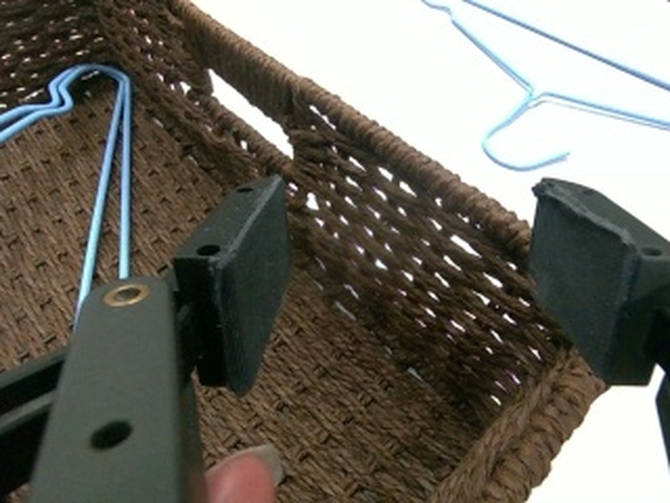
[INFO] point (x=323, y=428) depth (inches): 8.2
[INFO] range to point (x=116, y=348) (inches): 2.6
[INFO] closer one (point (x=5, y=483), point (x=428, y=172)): point (x=5, y=483)
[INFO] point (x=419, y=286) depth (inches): 7.2
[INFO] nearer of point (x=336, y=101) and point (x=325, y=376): point (x=336, y=101)
